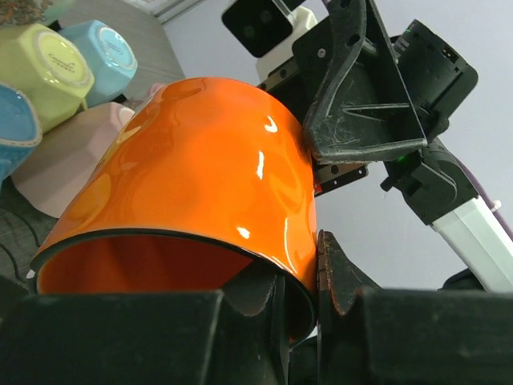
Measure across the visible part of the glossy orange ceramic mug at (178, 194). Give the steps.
Actual span ≈ 7.2 cm
Opposite edges: (90, 178), (316, 219)
Apparent span = √((316 - 90)² + (219 - 178)²) = 230 px
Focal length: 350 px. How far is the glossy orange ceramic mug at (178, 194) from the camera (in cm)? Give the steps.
Distance = focal length · actual span / apparent span = 350 · 7.2 / 230 = 11.0 cm
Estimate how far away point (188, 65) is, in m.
0.81
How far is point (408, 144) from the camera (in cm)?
17.6
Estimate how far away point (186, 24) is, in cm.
80.1
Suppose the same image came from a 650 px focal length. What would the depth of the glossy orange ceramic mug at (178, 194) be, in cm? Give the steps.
Distance = focal length · actual span / apparent span = 650 · 7.2 / 230 = 20.3 cm
